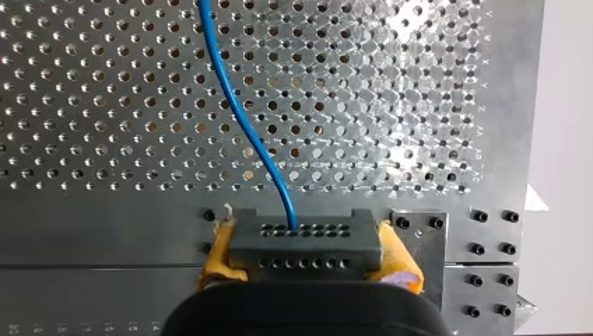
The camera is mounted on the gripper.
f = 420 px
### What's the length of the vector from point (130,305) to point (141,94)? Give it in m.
about 0.182 m

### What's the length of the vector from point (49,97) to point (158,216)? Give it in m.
about 0.129 m

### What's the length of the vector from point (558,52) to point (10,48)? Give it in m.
about 0.483 m

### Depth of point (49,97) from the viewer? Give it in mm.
about 343 mm

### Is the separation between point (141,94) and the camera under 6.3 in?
nope

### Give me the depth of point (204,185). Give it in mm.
about 360 mm

